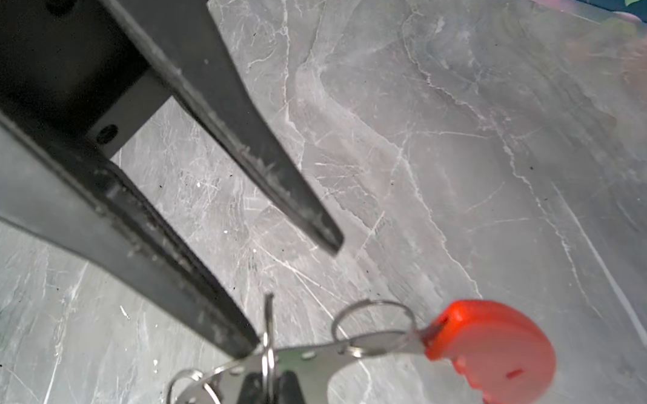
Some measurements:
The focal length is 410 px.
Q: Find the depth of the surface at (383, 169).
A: Approximately 41.9cm.
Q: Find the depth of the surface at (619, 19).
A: Approximately 44.9cm.
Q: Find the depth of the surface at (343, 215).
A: Approximately 40.5cm.
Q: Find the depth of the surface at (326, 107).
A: Approximately 46.9cm.
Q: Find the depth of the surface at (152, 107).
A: Approximately 11.4cm.
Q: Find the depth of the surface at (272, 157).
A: Approximately 8.6cm.
